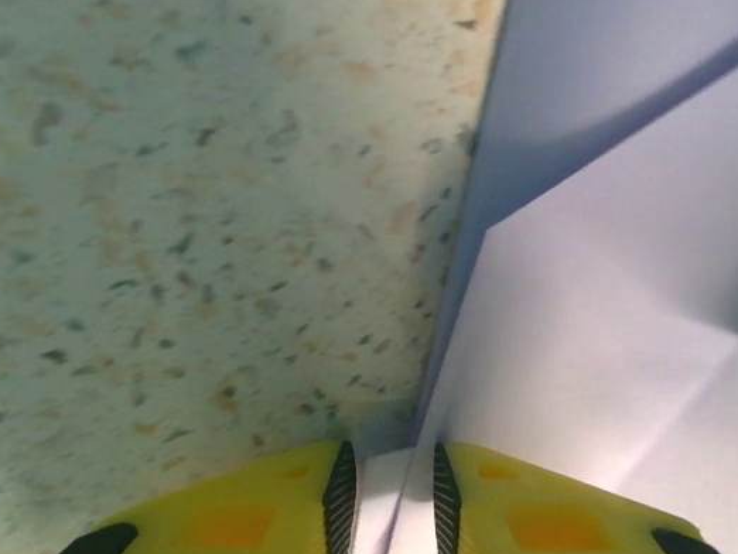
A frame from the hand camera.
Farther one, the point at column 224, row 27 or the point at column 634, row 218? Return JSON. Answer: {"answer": "point at column 634, row 218"}
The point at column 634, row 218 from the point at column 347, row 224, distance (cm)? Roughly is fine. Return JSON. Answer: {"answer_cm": 5}
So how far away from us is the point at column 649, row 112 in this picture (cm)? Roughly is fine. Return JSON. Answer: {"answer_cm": 8}
